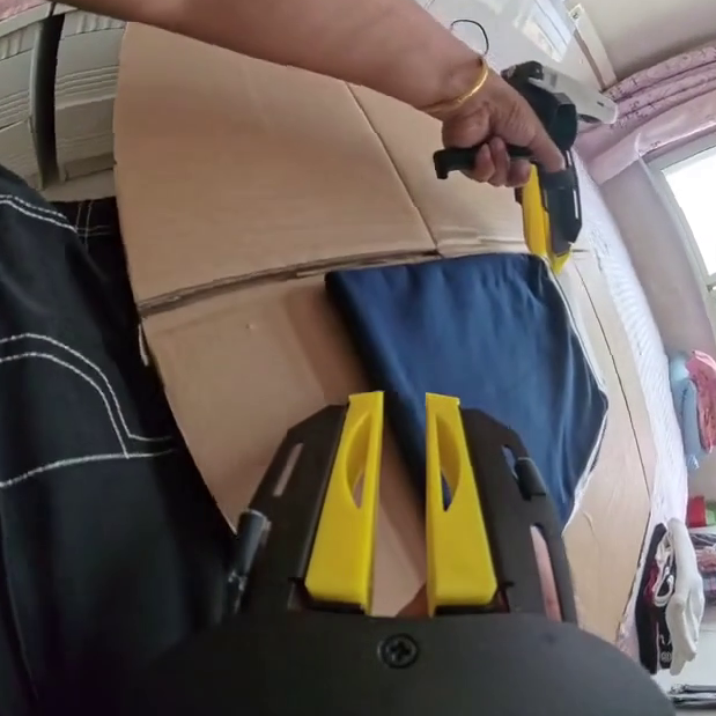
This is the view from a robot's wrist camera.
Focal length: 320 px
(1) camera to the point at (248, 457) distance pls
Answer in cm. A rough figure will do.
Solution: 23 cm
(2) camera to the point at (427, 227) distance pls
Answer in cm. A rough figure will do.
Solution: 42 cm
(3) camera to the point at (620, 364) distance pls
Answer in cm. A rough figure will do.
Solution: 82 cm
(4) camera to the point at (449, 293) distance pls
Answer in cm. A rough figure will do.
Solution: 35 cm
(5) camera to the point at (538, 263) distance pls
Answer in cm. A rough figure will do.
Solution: 49 cm
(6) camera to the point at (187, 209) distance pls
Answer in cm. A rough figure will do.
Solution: 26 cm
